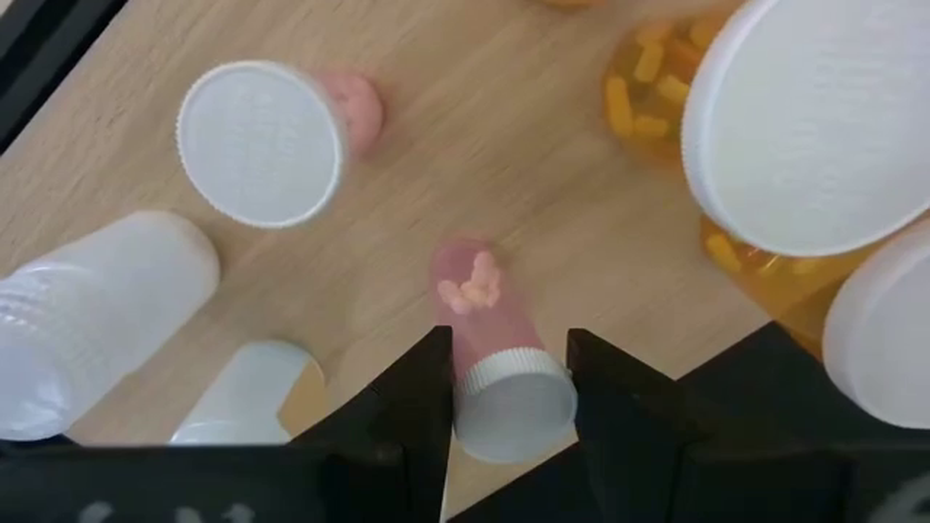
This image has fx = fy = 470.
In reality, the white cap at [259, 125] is 2.6 cm wide.
